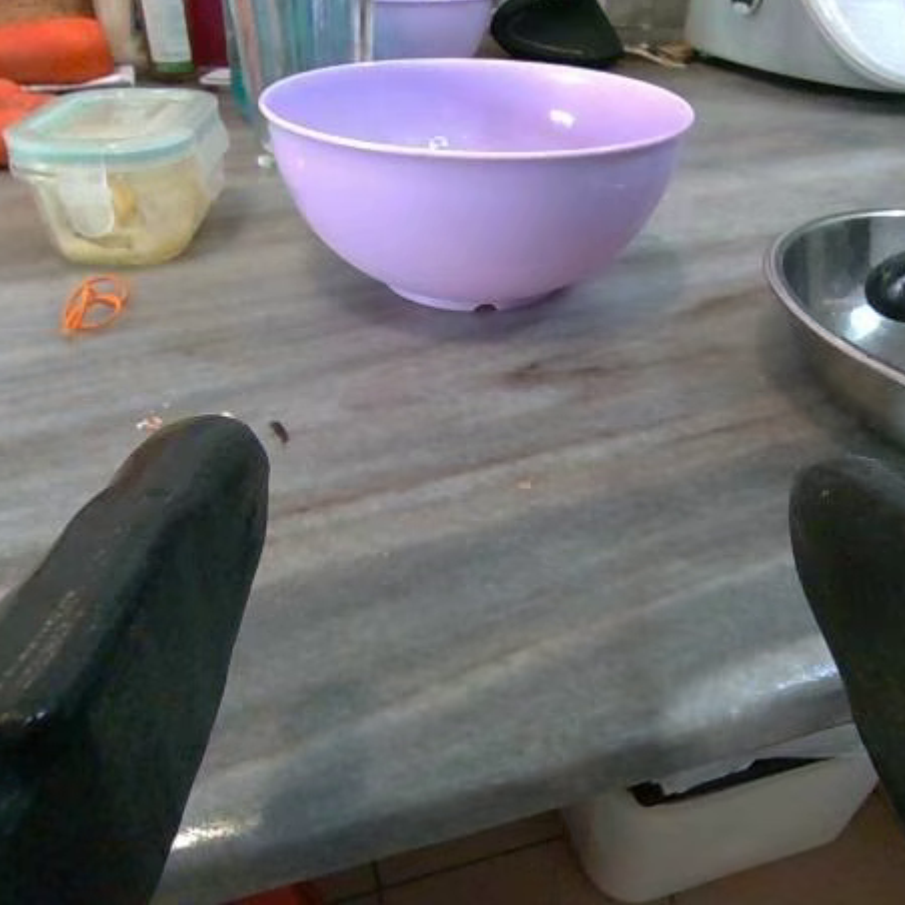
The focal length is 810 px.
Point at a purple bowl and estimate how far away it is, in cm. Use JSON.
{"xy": [479, 171], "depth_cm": 20.9}
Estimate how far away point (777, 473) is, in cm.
20.1
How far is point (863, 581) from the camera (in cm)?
8.5
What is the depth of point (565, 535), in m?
0.182
